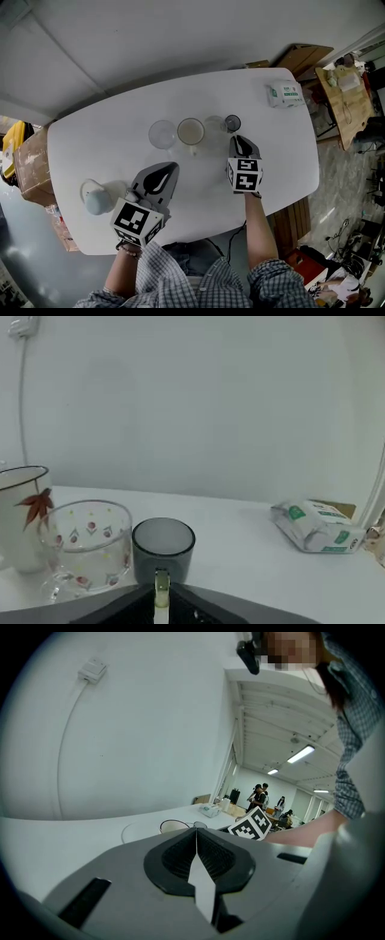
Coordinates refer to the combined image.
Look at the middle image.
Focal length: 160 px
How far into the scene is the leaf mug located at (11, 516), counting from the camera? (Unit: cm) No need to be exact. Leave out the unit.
7
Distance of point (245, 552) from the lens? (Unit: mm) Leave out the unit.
194
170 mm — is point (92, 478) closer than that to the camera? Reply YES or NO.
NO
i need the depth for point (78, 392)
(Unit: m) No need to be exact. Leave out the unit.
0.36
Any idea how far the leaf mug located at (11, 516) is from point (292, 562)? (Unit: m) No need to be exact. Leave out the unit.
0.32
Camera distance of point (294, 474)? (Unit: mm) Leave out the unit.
613
